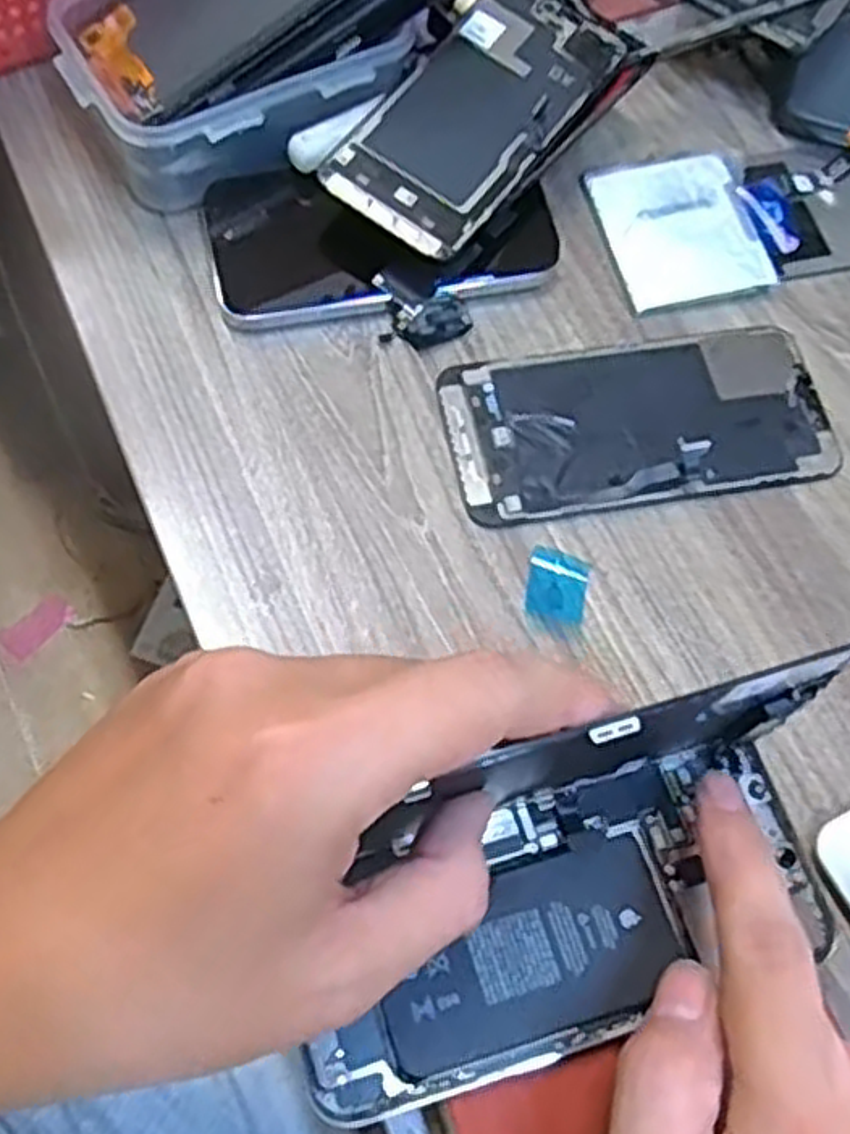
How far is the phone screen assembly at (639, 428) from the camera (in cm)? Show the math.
Edges: (448, 451), (817, 395)
Real size ≈ 15.1 cm
Apparent size = √((817 − 448)² + (451 − 395)²) = 373 px
Focal length ≈ 1000 px
Depth = focal length × real size ÷ apparent size = 1000 × 15.1 ÷ 373 = 40.5 cm
